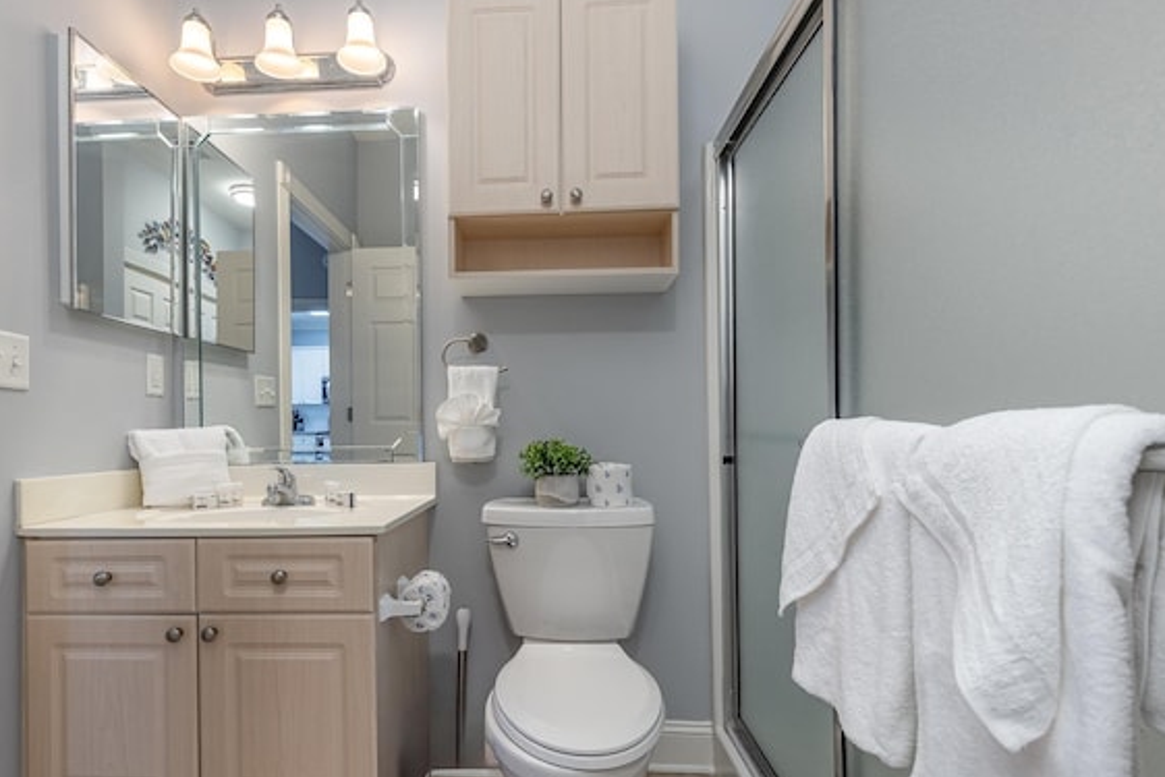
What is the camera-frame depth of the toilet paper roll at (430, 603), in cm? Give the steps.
Edge pixels: (425, 569), (425, 633)
Physical span across the view ≈ 14.9 cm
Span in the image = 633 − 569 = 64 px
Focal length ≈ 610 px
Depth = focal length × physical span / span in the image = 610 × 14.9 / 64 = 142.0 cm
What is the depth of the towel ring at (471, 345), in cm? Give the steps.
Edge pixels: (440, 355), (488, 339)
Physical span across the view ≈ 15.1 cm
Span in the image = √((488 − 440)² + (355 − 339)²) = 51 px
Depth = focal length × physical span / span in the image = 610 × 15.1 / 51 = 180.6 cm
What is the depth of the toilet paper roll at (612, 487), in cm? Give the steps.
Edge pixels: (587, 484), (633, 484)
Physical span across the view ≈ 12.3 cm
Span in the image = 633 − 587 = 46 px
Depth = focal length × physical span / span in the image = 610 × 12.3 / 46 = 163.1 cm
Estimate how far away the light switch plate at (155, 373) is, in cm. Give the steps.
Edge pixels: (156, 353), (155, 397)
Physical span across the view ≈ 12.6 cm
Span in the image = √((156 − 155)² + (397 − 353)²) = 44 px
Depth = focal length × physical span / span in the image = 610 × 12.6 / 44 = 174.7 cm
